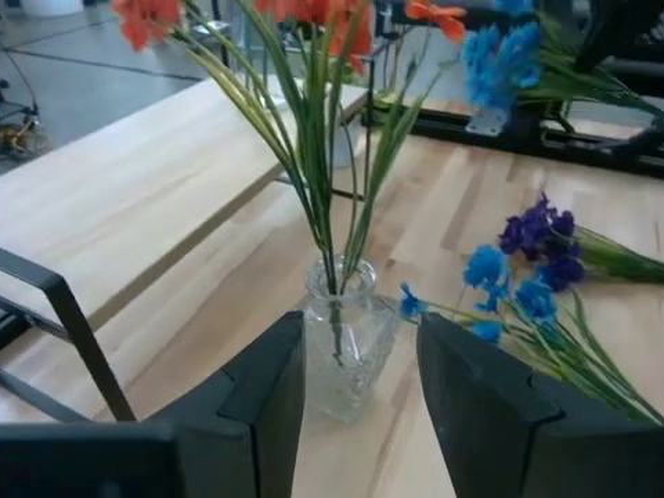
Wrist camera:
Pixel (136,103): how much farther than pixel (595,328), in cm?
277.9 cm
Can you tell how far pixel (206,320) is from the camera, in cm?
42.7 cm
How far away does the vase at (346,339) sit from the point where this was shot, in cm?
27.8 cm
